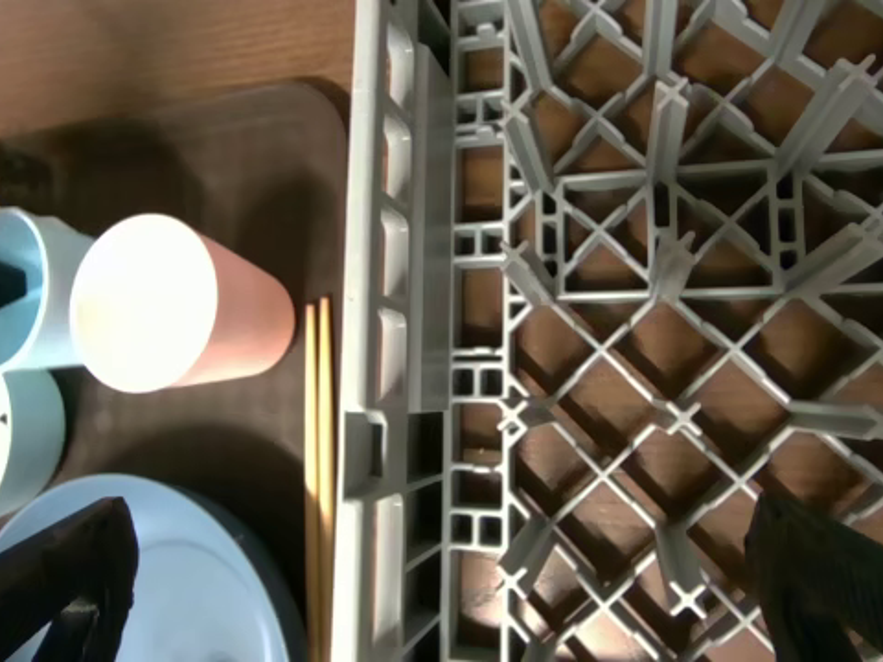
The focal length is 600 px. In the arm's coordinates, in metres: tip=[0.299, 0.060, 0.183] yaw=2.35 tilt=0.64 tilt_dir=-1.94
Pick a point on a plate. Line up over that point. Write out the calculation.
Plate: at (216, 615)
Going straight down, the gripper lands at: (566, 463)
Gap right in the image ≈ -0.185 m
Gap up in the image ≈ -0.085 m
Image right, in the arm's axes = (cos(yaw), sin(yaw)) = (cos(2.35), sin(2.35)) = (-0.703, 0.711)
Image up, in the arm's axes = (-sin(yaw), cos(yaw)) = (-0.711, -0.703)
Move = gap right × image right + gap up × image up = -0.185 × (-0.703, 0.711) + (-0.085) × (-0.711, -0.703) = (0.190, -0.072) m
Goal = tip + move = (0.299, 0.060) + (0.190, -0.072) = (0.489, -0.012) m
Distance to move = √(0.190² + (-0.072)²) = 0.203 m
Already lined up (within 0.02 m)? 0.203 ≥ 0.02, so no
